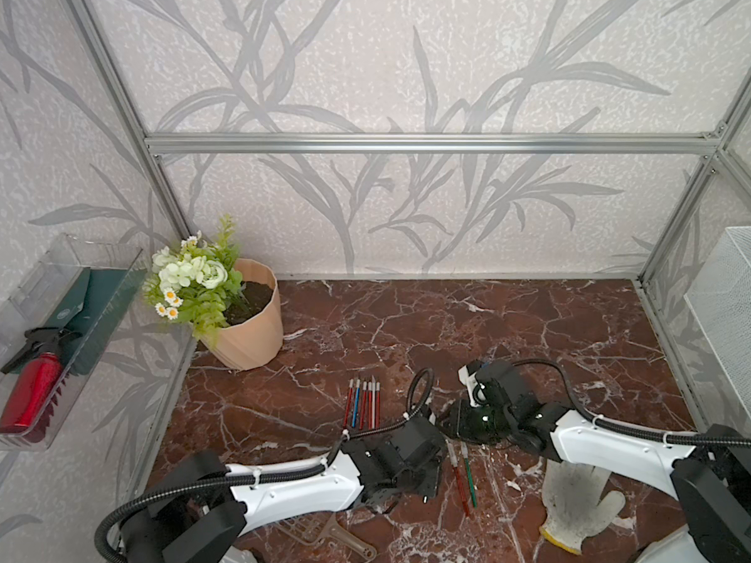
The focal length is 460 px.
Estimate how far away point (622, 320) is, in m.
1.149
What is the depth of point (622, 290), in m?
1.210
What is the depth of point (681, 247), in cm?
113.8
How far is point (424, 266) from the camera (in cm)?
125.3
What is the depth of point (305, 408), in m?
0.991
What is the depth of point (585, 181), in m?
1.060
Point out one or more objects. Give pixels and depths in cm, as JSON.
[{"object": "artificial white flower plant", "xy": [194, 276], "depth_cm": 80.3}, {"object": "red spray bottle", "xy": [28, 399], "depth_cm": 58.4}, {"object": "terracotta flower pot", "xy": [253, 335], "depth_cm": 91.5}, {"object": "green garden trowel", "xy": [95, 299], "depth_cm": 75.4}]
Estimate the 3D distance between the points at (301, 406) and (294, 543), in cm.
27.5
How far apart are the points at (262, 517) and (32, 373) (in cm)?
39.2
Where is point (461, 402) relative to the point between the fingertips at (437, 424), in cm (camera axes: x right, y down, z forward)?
3.5, -5.7, -8.9
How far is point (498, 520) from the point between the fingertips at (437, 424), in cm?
20.3
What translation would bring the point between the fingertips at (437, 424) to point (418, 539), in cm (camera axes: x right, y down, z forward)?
-3.7, 19.4, -5.3
